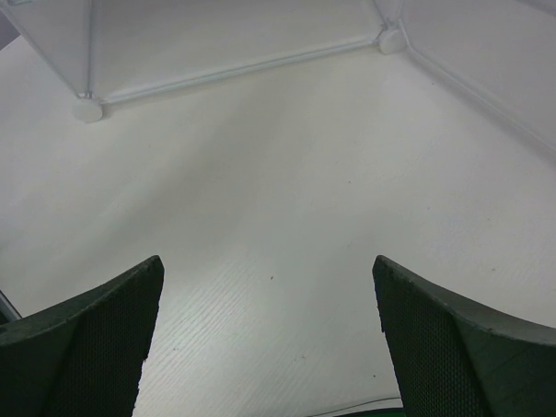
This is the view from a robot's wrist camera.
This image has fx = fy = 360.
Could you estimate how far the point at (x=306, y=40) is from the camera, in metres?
About 0.476 metres.
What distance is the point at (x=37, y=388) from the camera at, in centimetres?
About 6.7 centimetres.
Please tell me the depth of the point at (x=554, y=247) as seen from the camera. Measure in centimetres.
About 36.6 centimetres.
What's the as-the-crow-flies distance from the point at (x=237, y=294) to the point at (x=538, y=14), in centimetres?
About 53.0 centimetres.
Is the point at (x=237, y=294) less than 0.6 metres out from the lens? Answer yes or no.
Yes.
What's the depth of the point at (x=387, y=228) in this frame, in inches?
About 15.2 inches.
